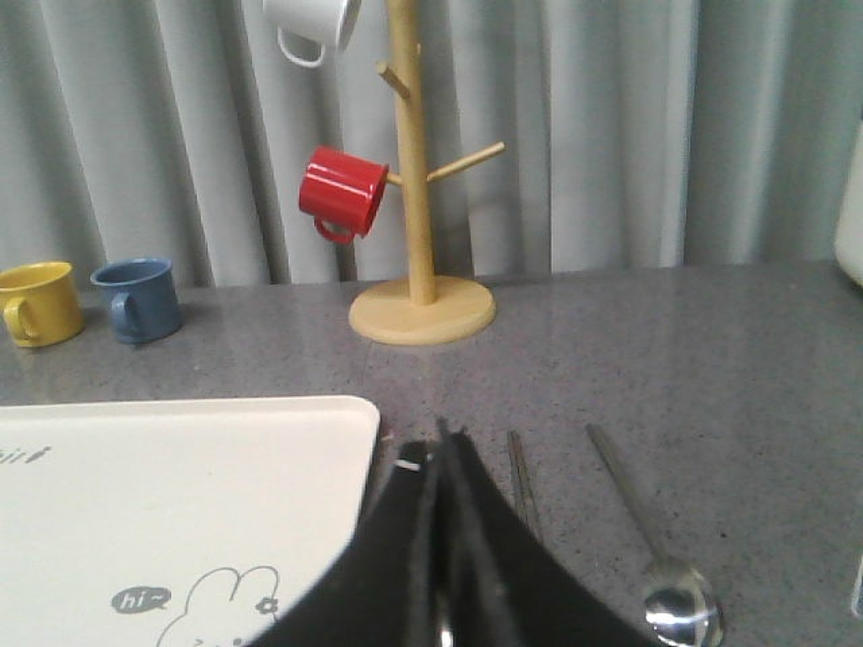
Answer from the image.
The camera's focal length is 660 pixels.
1. Should the camera pan right to bring the spoon @ (681,605) to the centre of the shot?
(1) no (2) yes
2
2. To bring the spoon @ (681,605) within the gripper's grasp, should the gripper travel toward the camera image's right side?
(1) no (2) yes
2
